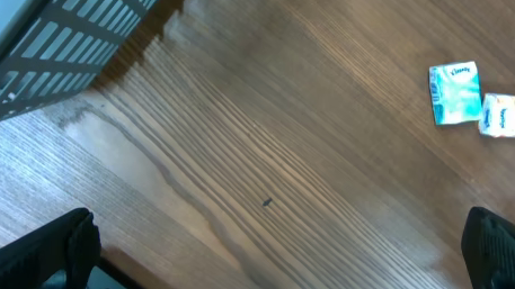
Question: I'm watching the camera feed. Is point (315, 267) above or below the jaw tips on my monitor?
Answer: Below

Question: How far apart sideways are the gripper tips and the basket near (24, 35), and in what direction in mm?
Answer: 135 millimetres to the left

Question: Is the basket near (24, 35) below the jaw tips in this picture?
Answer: No

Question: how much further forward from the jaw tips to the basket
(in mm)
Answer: Roughly 115 millimetres

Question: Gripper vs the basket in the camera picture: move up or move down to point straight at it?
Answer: Up

